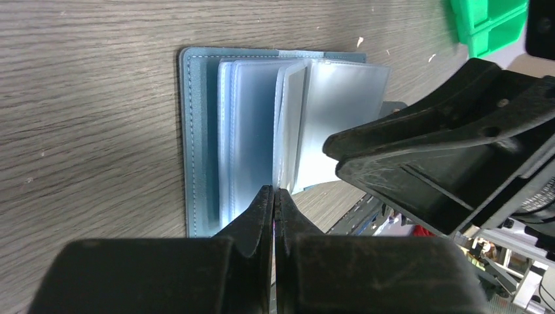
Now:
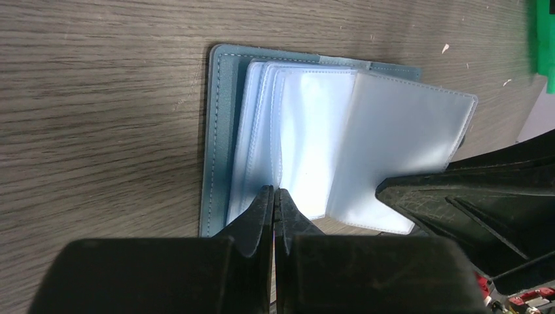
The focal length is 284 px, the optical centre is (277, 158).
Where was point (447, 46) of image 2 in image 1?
[361, 38]
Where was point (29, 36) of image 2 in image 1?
out of view
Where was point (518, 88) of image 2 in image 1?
[443, 60]
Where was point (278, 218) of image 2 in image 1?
on the gripper
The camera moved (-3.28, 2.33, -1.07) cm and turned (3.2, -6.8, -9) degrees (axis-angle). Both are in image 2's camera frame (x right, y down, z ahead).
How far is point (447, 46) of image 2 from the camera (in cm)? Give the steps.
Match in image 1: (361, 38)
Lens distortion: small
Corrected for the turn = (361, 38) rotated by (-3.2, 6.8, 9) degrees = (414, 69)
Parallax in x = 414 - 447 = -33 px
Pixels from centre = 414 - 277 = 137 px
Depth = (focal length * move right - pixels from centre * move ahead) / parallax = (284 * (-3.28) - 137 * (-1.07)) / (-33) = (-931.52 - (-146.59)) / (-33) = -784.93 / (-33) = 23.8 cm
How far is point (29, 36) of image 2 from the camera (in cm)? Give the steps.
Match in image 1: out of view, so can't triangulate
Depth by eye: about 7.6 cm
